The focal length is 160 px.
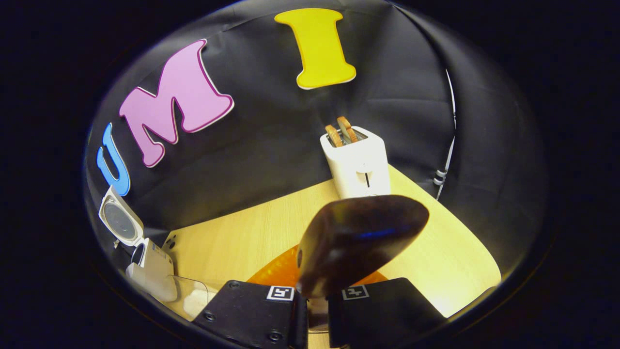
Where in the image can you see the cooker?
(147, 264)

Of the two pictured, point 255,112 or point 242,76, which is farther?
point 255,112

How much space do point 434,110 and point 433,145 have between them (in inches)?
5.32

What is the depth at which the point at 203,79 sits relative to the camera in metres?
0.214

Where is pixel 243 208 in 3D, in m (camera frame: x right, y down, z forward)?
(-0.241, 0.115, 0.511)

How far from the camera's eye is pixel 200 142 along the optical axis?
1.039 feet

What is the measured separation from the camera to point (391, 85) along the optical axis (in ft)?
1.074

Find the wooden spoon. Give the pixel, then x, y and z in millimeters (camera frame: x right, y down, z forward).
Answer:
(361,243), at (17, 24, 47)

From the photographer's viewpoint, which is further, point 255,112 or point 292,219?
point 292,219

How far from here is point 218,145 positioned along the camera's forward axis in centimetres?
34.4

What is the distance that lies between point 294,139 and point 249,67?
0.250 m

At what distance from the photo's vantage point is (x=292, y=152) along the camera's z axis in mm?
435

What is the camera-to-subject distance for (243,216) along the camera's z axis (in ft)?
1.575

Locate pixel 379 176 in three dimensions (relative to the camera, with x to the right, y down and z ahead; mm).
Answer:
(141, -7, 298)

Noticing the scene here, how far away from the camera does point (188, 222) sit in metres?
0.489

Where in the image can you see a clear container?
(191, 295)

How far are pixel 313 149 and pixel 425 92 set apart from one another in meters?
0.414

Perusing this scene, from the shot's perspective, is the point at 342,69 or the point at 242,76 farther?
the point at 342,69

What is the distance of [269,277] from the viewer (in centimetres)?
8.0

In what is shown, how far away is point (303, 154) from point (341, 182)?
0.593ft
